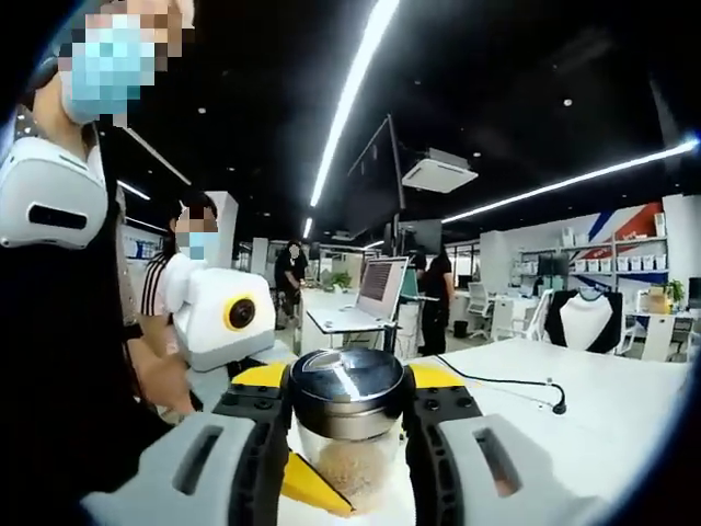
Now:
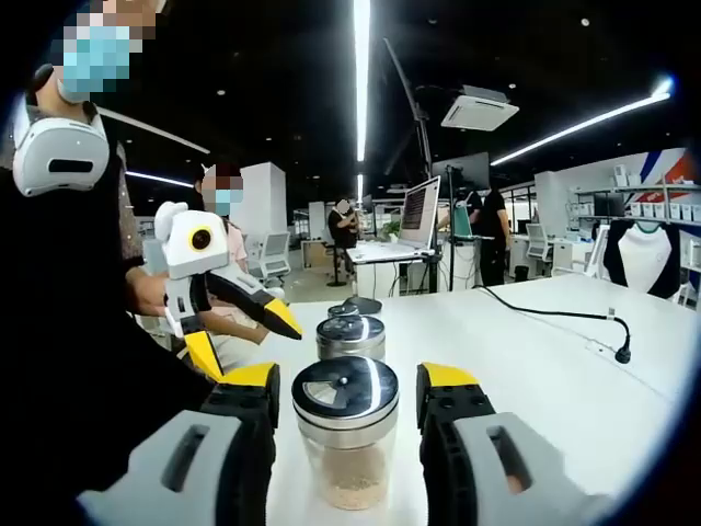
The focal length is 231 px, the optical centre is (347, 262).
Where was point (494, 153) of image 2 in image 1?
[444, 212]
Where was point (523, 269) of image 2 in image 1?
[462, 323]
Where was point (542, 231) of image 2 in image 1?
[484, 289]
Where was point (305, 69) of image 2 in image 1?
[285, 106]
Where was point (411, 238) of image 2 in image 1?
[372, 307]
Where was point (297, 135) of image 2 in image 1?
[258, 169]
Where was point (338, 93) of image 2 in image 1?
[309, 137]
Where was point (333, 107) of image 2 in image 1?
[300, 150]
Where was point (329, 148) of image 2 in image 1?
[286, 188]
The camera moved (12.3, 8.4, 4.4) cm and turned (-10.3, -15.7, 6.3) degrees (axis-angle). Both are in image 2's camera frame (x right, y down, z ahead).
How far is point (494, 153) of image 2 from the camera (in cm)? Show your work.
Same point in image 1: (444, 212)
Lens distortion: too large to triangulate
Depth by eye ≈ 380.5 cm
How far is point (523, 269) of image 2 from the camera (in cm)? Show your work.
Same point in image 1: (462, 323)
Lens distortion: too large to triangulate
Depth by eye ≈ 291.1 cm
